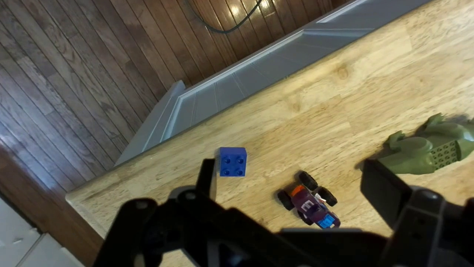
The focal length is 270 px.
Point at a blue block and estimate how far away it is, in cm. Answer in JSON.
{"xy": [232, 155], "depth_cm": 32.4}
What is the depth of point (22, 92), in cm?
116.5
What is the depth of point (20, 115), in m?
1.199
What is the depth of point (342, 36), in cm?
52.3
